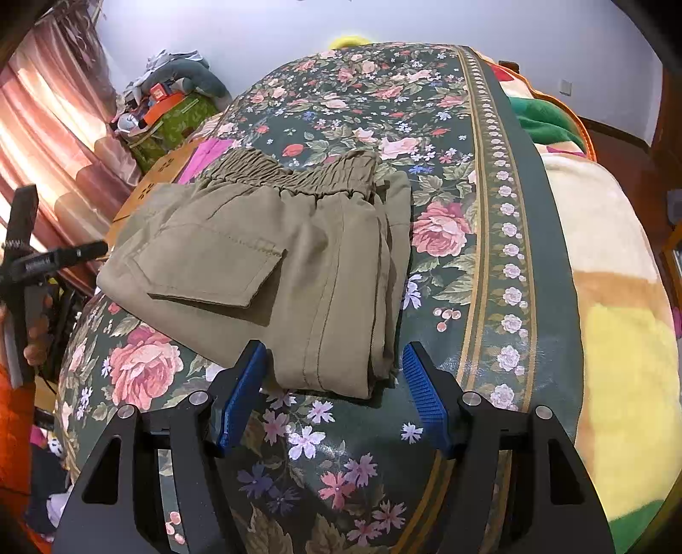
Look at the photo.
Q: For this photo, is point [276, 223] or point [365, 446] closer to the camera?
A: point [365, 446]
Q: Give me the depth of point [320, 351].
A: 10.3 cm
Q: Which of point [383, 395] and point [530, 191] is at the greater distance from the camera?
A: point [530, 191]
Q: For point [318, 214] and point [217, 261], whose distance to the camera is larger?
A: point [318, 214]
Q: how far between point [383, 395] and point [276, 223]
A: 10.6 cm
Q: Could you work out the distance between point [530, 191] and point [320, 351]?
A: 18.2 cm
